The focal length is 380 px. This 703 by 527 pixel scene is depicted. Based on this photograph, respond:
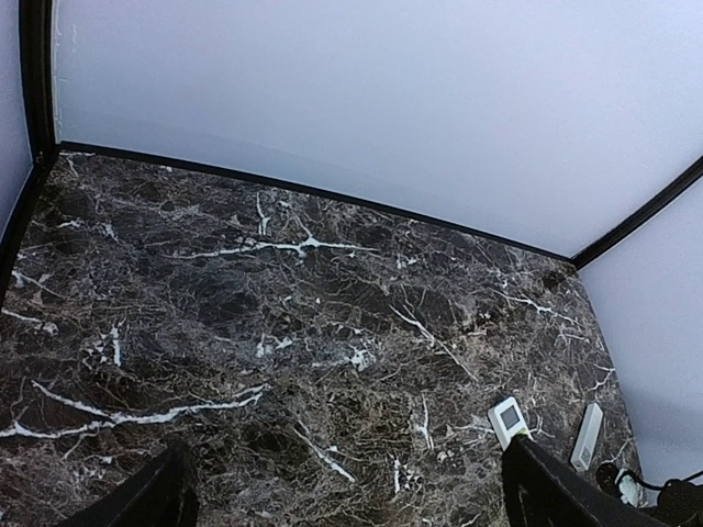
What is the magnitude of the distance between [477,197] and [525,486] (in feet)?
2.06

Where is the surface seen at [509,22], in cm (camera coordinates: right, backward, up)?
(20.4, -36.4, 29.6)

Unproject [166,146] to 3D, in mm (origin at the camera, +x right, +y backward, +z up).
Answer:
(-237, -455, 160)

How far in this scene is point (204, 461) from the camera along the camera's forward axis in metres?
0.29

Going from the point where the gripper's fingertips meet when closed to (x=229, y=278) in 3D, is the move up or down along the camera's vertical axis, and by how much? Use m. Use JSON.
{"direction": "up", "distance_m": 0.039}

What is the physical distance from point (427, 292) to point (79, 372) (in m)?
0.45

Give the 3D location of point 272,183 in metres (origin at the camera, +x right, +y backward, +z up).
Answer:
(-0.097, -0.514, 0.114)

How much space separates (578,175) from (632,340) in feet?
1.52

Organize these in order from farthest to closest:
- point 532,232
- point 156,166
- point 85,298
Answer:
point 532,232 > point 156,166 > point 85,298

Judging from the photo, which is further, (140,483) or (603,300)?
(603,300)

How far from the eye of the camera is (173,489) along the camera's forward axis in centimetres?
7.7

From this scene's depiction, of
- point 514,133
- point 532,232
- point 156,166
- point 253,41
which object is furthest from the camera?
point 532,232

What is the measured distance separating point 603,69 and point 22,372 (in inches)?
31.80

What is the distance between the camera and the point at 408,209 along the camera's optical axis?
0.65 metres

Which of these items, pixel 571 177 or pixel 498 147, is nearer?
pixel 498 147

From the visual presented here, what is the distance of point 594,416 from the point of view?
556 mm

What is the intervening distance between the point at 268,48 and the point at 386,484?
49.6 centimetres

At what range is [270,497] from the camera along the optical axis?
0.990 ft

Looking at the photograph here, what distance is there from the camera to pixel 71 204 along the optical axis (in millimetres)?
354

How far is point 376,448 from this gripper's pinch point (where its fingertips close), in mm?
321

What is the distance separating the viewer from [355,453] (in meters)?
0.36

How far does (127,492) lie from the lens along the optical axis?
0.06m

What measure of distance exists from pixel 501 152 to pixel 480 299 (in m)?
0.24

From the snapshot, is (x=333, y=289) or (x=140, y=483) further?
(x=333, y=289)

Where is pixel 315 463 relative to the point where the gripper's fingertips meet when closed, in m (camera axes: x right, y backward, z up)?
(-0.029, -0.247, -0.143)

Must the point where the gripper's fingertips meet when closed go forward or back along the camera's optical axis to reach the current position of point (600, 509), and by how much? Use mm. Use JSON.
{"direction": "back", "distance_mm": 42}

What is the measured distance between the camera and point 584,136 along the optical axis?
0.54m
